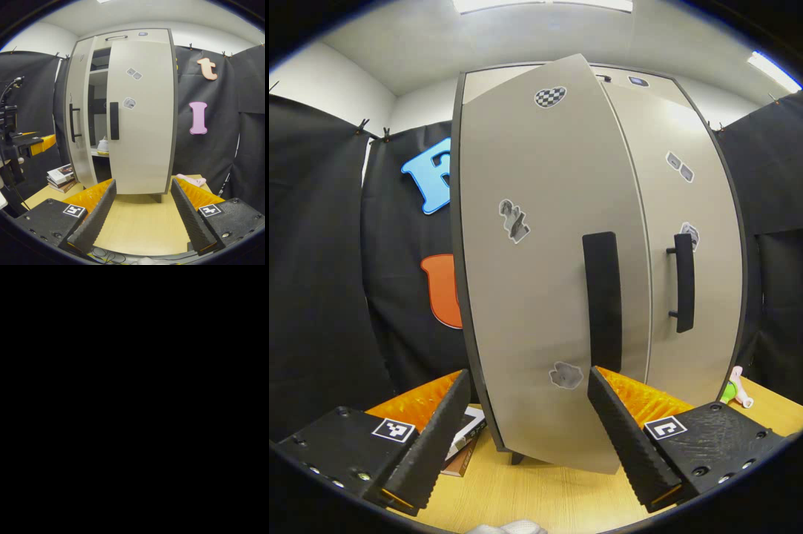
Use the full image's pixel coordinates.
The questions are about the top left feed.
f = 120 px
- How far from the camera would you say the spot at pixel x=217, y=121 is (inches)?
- Approx. 34.1 in.
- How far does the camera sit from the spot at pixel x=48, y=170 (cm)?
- Approx. 99.7 cm.
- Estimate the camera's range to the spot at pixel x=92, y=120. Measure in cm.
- Approx. 78.2 cm.
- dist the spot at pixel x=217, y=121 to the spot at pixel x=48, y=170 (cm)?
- Approx. 182.8 cm.
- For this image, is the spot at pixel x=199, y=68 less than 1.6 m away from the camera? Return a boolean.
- True
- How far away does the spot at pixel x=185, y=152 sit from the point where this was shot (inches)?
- Approx. 38.8 in.
